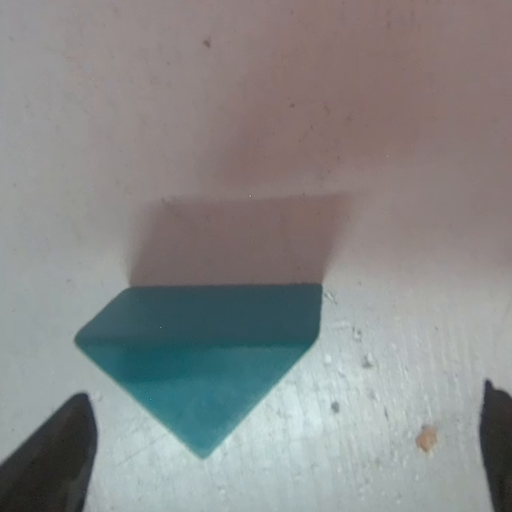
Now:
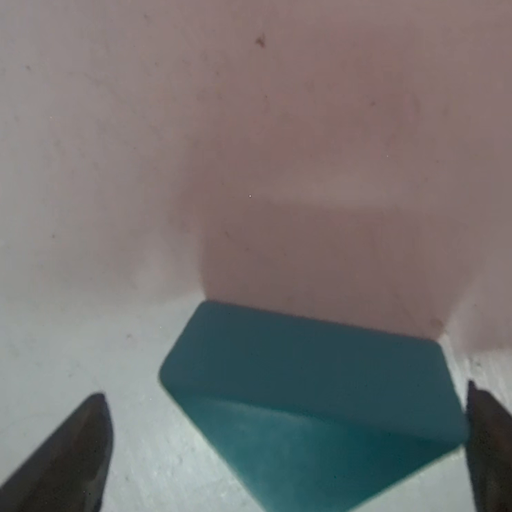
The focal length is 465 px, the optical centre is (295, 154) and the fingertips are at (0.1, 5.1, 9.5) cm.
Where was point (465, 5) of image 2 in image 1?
[370, 35]
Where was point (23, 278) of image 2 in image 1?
out of view
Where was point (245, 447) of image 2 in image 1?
[151, 383]
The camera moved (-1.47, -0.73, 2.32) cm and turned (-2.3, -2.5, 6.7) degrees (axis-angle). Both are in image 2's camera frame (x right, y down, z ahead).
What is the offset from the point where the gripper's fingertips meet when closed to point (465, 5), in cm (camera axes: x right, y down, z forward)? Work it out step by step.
Match in image 1: (370, 35)
Lens distortion: small
Without the rotation = (370, 35) rotated by (2.3, 2.5, -6.7) degrees = (376, 5)
Parallax in x = 376 - 465 = -89 px
Pixels from centre = 376 - 295 = 81 px
Depth = (focal length * move right - pixels from centre * move ahead) / parallax = (465 * (-1.47) - 81 * 2.32) / (-89) = (-683.55 - 187.92) / (-89) = -871.47 / (-89) = 9.8 cm
Right of the camera ≈ 3.6 cm
Down from the camera ≈ -2.9 cm
Offset = (right, down, depth) - fingertips = (3.6, -2.9, 9.8) - (0.1, 5.1, 9.5) = (3.5, -8.0, 0.3) cm
Between the fingers? no
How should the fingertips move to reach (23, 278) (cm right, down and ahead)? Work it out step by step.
Match in image 1: out of view, so can't triangulate
Depth by eye ≈ 12.2 cm
Right of the camera ≈ -7.2 cm
Down from the camera ≈ 3.0 cm
Offset = (right, down, depth) - fingertips = (-7.2, 3.0, 12.2) - (0.1, 5.1, 9.5) = (-7.3, -2.1, 2.7) cm
Between the fingers? no
